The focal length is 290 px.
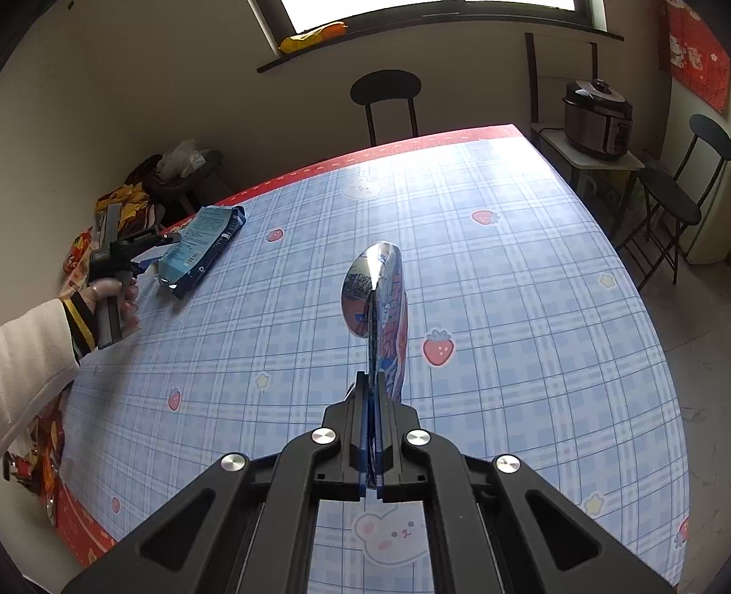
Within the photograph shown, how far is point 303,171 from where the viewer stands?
47.7cm

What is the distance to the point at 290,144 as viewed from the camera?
109.1 cm

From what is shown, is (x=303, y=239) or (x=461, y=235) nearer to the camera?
(x=461, y=235)

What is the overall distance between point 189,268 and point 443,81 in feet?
3.572

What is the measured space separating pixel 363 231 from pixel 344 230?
0.083ft

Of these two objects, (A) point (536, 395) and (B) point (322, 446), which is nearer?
(B) point (322, 446)

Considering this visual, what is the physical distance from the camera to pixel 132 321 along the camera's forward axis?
32.7 cm

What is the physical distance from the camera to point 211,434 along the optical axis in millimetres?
234

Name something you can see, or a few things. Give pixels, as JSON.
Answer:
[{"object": "chair", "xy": [679, 198]}, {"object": "pressure cooker", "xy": [598, 120]}]

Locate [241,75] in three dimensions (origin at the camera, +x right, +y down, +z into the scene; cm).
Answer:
(-49.1, -87.6, 82.2)

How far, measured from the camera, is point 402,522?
15.3 cm

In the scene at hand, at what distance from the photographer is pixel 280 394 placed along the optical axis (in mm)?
241

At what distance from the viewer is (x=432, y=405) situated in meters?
0.198

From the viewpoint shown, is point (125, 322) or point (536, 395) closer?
point (536, 395)

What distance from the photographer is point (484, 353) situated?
208 mm

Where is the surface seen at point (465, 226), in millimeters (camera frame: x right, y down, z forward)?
(105, -74, 288)

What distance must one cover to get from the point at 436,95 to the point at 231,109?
83.1cm

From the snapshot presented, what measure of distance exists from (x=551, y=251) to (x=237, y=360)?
33.3cm
